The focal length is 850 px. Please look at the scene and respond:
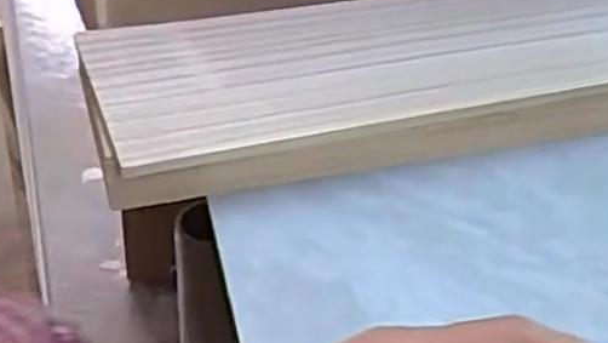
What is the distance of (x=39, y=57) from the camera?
236.0cm

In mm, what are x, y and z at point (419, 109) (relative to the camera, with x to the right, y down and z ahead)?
(80, -43, 591)

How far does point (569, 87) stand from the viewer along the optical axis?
636mm

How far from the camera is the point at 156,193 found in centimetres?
55.5

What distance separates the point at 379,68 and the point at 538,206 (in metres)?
0.156

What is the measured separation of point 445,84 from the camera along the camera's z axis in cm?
62.6

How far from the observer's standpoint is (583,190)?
0.594m

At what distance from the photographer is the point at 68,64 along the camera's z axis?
226.4 centimetres

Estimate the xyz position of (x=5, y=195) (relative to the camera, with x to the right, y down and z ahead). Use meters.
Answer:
(-0.164, 0.013, 0.466)

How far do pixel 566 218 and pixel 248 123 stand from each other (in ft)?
0.716

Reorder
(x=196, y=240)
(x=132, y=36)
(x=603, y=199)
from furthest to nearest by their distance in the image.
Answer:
(x=196, y=240)
(x=132, y=36)
(x=603, y=199)

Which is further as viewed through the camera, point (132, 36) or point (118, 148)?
point (132, 36)

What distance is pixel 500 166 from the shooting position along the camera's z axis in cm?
62.4

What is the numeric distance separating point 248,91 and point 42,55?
1912mm

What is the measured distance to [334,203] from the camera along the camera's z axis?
577mm

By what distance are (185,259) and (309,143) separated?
0.437 m

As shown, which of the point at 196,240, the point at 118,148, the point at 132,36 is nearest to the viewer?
the point at 118,148

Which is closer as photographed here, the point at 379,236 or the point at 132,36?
the point at 379,236

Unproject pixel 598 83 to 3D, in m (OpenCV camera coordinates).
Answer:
(0.220, -0.066, 0.640)

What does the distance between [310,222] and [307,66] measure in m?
0.135

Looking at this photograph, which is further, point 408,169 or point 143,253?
point 143,253

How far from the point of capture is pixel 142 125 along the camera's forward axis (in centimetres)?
55.3

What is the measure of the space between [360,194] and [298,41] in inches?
5.65
